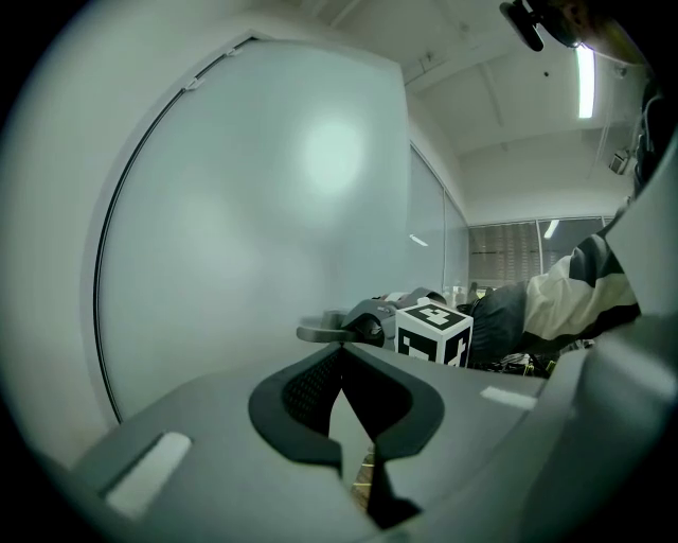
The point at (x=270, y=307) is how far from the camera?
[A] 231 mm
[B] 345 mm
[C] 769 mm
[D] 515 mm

D

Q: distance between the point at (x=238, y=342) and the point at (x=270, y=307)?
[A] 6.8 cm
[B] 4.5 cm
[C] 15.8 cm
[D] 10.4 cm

C

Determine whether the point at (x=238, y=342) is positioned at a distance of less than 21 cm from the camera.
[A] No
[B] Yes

A

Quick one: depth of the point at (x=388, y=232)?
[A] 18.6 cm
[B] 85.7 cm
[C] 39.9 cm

B

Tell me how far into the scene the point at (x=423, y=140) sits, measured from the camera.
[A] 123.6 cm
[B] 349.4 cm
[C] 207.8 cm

A

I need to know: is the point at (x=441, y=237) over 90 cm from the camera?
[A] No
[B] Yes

B

